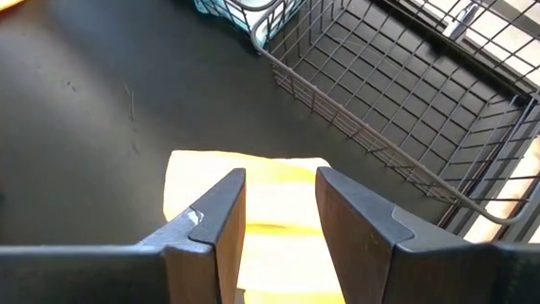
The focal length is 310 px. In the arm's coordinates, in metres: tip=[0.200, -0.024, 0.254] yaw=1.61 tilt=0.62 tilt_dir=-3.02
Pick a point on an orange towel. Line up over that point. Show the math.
Orange towel: at (275, 185)
Where the gripper would land: (281, 204)
Error right in the image ≈ -0.006 m
Error up in the image ≈ 0.021 m
Image right, in the arm's axes = (cos(yaw), sin(yaw)) = (cos(1.61), sin(1.61)) = (-0.039, 0.999)
Image up, in the arm's axes = (-sin(yaw), cos(yaw)) = (-0.999, -0.039)
Move = error right × image right + error up × image up = -0.006 × (-0.039, 0.999) + 0.021 × (-0.999, -0.039) = (-0.021, -0.007) m
Goal = tip + move = (0.200, -0.024) + (-0.021, -0.007) = (0.179, -0.031) m
Distance to move = √((-0.021)² + (-0.007)²) = 0.022 m
Lined up to begin with (within 0.02 m)? 0.022 ≥ 0.02, so no
